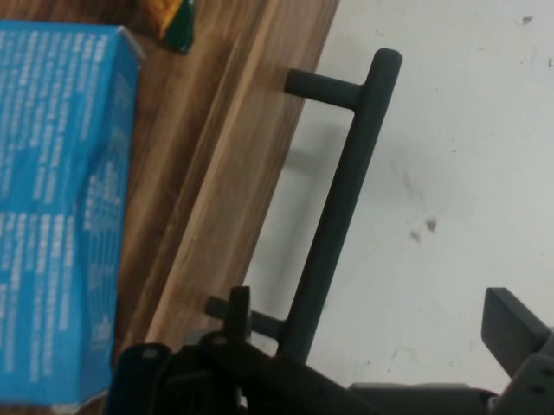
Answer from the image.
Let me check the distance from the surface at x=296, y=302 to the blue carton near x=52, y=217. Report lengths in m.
0.125m.
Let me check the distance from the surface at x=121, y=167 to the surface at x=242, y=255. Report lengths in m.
0.122m.
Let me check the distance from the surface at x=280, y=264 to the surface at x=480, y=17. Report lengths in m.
0.206m.
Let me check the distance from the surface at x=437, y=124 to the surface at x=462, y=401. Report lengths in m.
0.255m.
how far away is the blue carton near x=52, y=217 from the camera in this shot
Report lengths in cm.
16.3cm.
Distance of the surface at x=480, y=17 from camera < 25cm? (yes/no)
No.
